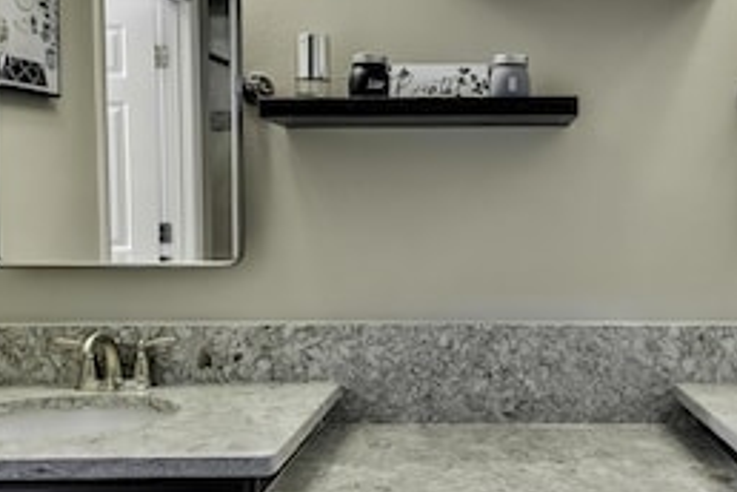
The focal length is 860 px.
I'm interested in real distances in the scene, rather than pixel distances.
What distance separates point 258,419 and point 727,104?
44.3 inches

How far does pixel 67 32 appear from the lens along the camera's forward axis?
1872 mm

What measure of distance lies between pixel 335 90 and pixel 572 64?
50cm

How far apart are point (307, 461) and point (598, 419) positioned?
2.00 feet

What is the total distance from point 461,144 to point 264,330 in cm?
56

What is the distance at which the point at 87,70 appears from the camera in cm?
187

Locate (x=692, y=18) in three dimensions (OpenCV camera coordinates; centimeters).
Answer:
(68, -48, 173)

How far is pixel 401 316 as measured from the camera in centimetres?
183

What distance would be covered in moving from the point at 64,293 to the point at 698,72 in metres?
1.41

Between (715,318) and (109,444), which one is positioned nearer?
(109,444)

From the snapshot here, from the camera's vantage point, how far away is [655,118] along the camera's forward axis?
175 cm

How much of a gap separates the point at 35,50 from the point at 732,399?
1.57 meters

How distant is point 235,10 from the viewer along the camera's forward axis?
183 cm

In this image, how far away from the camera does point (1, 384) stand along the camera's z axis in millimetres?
1881

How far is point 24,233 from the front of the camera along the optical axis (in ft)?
6.23

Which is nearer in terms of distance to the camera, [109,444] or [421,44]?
[109,444]

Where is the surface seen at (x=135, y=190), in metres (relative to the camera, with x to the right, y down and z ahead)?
(-0.47, -0.12, 1.86)

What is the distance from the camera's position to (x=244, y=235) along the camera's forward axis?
6.07 ft

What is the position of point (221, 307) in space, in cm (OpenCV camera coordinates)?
(-30, 13, 187)

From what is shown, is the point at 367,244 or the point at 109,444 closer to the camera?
the point at 109,444

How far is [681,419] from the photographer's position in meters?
1.69
